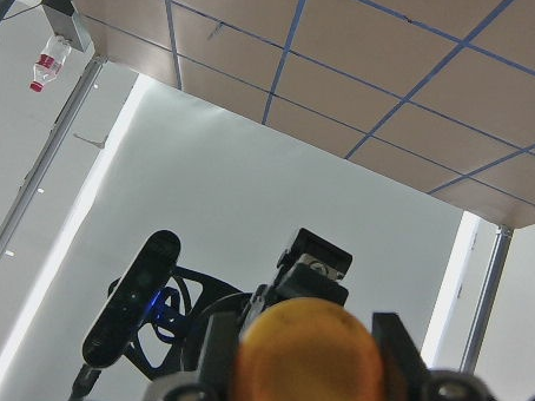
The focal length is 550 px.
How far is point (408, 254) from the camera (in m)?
1.976
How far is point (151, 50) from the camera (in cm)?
128.7
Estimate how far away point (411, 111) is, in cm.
104.9
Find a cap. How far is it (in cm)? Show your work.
Pixel: (306, 375)
Edges: (236, 365), (382, 365)
Apparent size = 382 - 236 = 146 px
True size: about 3.6 cm
Distance from the camera = focal length * true size / apparent size = 550 * 3.6 / 146 = 13.6 cm
